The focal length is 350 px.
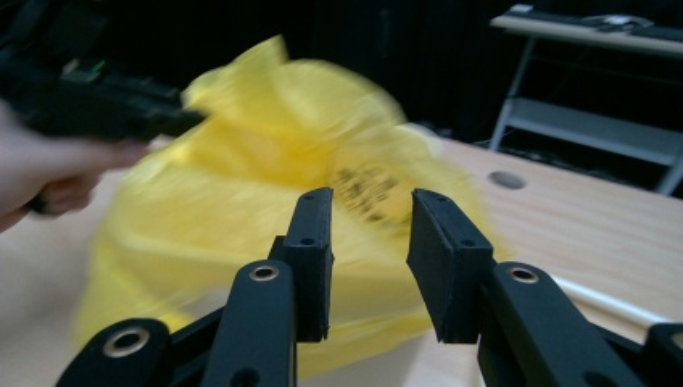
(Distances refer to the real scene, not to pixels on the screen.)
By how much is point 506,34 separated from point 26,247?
1.993m

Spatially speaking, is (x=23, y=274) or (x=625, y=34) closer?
(x=23, y=274)

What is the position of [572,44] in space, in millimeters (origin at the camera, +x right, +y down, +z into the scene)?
(1095, -703, 1640)

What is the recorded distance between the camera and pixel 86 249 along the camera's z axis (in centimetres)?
33.1

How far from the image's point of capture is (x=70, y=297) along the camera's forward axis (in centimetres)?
28.5

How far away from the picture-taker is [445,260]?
0.255ft

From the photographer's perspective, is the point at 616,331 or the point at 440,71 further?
the point at 440,71

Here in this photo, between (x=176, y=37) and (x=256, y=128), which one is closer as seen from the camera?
(x=256, y=128)

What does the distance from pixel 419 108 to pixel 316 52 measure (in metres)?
0.940

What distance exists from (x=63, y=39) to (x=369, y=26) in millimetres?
1457

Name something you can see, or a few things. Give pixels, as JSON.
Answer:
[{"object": "blurred bag", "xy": [274, 162]}]

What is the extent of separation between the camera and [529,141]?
1995 mm

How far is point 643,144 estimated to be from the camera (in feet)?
5.038

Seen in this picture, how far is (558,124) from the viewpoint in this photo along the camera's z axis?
5.504 ft

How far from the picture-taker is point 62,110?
0.654ft

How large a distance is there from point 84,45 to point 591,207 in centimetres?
55.0

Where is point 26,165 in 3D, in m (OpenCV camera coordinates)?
(-0.186, -0.017, 0.205)

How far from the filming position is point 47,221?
358mm
